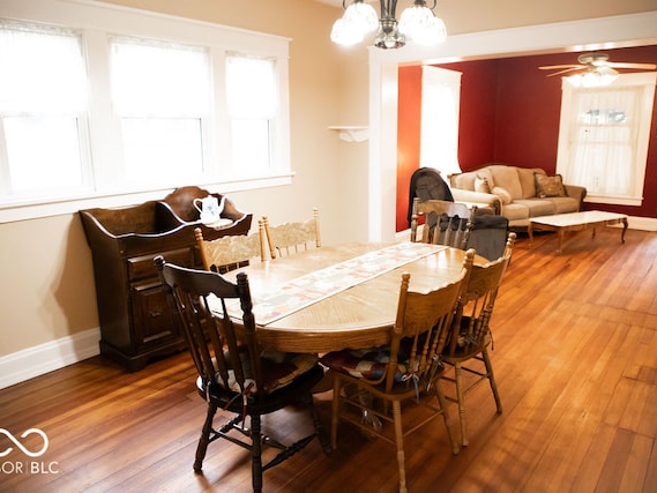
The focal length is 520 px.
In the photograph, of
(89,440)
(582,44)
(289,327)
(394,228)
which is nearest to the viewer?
(289,327)

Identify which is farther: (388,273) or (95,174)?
(95,174)

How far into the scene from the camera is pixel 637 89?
7.36 meters

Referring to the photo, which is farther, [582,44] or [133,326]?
[582,44]

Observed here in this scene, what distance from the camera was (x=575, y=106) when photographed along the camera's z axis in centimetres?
791

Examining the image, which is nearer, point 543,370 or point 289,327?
point 289,327

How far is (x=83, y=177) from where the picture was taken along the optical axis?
337 centimetres

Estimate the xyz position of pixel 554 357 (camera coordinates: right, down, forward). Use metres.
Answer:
(1.48, 0.72, 3.40)

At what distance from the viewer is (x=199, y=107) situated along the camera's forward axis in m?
3.97

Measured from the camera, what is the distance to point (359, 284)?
2.44 meters

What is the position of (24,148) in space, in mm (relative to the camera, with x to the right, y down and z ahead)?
(-1836, -593, 3101)

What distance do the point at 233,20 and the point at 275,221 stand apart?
1.71 meters

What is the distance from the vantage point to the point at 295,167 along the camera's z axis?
15.9 feet

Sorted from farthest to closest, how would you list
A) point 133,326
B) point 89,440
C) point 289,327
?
point 133,326 → point 89,440 → point 289,327

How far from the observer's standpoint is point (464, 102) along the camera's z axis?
765cm

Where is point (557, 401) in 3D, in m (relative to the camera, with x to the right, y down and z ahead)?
(1.25, 0.85, 2.85)

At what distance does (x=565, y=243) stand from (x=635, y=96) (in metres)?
2.56

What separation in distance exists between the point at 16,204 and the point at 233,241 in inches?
52.5

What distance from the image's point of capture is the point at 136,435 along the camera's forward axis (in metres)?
2.55

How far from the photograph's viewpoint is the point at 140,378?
124 inches

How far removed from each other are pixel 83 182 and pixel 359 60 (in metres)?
2.91

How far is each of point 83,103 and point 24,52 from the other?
412 millimetres

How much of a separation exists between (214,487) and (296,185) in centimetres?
316
